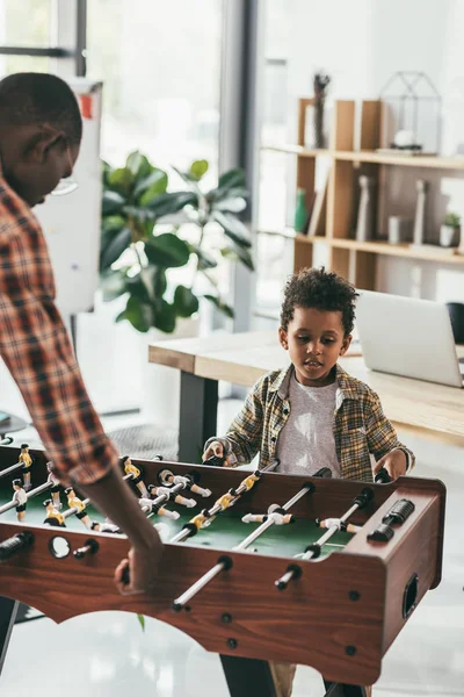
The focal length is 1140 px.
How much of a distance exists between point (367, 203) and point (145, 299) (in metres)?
1.12

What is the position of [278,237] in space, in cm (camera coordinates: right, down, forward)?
(25, -59, 608)

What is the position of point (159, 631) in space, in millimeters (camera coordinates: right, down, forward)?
(-213, 830, 3361)

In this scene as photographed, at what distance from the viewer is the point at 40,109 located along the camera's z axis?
70.5 inches

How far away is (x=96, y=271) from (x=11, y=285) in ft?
11.5

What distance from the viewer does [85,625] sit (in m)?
3.41

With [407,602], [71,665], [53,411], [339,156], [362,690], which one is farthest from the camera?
[339,156]

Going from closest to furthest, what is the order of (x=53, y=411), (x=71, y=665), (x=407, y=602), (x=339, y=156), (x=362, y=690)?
(x=53, y=411) < (x=407, y=602) < (x=362, y=690) < (x=71, y=665) < (x=339, y=156)

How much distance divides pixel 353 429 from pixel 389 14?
3206 millimetres

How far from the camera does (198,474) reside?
232cm

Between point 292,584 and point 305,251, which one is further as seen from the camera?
point 305,251

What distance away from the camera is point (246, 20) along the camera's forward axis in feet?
19.9

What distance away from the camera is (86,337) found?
586cm

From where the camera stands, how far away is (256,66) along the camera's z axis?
6.05 meters

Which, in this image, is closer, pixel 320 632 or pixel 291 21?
pixel 320 632

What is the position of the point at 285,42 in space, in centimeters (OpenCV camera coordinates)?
(28, -159, 594)

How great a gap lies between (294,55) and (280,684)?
4.02 m

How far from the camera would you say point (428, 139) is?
5176mm

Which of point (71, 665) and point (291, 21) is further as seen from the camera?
point (291, 21)

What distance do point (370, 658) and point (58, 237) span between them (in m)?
3.56

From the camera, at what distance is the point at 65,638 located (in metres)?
3.30

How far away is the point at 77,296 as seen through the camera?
512 cm

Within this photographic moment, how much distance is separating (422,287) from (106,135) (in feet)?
5.83
